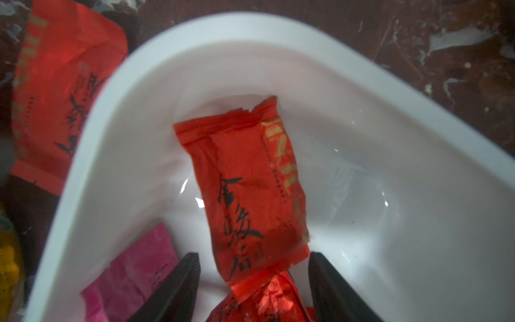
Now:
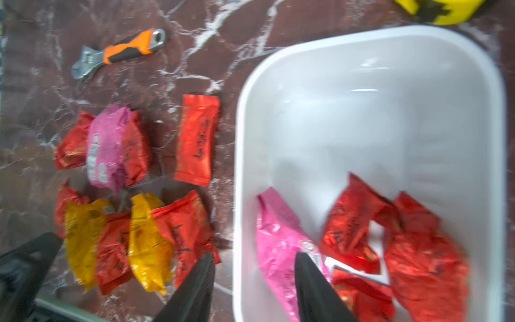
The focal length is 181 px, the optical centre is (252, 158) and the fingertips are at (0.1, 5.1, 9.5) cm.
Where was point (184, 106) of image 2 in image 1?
[35, 16]
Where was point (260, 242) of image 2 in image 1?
out of view
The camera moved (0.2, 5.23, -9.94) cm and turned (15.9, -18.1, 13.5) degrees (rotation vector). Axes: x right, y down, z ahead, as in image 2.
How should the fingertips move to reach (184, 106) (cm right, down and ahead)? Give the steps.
In image 1: (35, 16)
Lens distortion: small
With the camera's turn undone = (35, 16) rotated by (-15.9, 18.1, -13.5) degrees = (140, 136)
Shift in x = 140 − 184 = -44 px
Pixels from centre = 140 − 252 = -112 px
Depth = (focal length × move right − pixels from centre × move ahead) / shift = (181 × 0.2 − (-112) × (-9.94)) / (-44) = (36.2 − 1113.28) / (-44) = -1077.08 / (-44) = 24.5 cm
Right of the camera ≈ -9.3 cm
Down from the camera ≈ -6.6 cm
From the fingertips = (right, down, depth) − fingertips = (-9.3, -6.6, 24.5) − (0.1, 5.1, 9.5) = (-9.4, -11.7, 15.0) cm
If I closed now, would that point be between the fingertips? no
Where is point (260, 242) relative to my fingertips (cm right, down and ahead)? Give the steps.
In image 1: out of view, so can't triangulate
Depth ≈ 16.6 cm
Right of the camera ≈ 0.7 cm
Down from the camera ≈ 7.2 cm
From the fingertips = (right, down, depth) − fingertips = (0.7, 7.2, 16.6) − (0.1, 5.1, 9.5) = (0.6, 2.1, 7.1) cm
If I closed now, would that point be between the fingertips? no
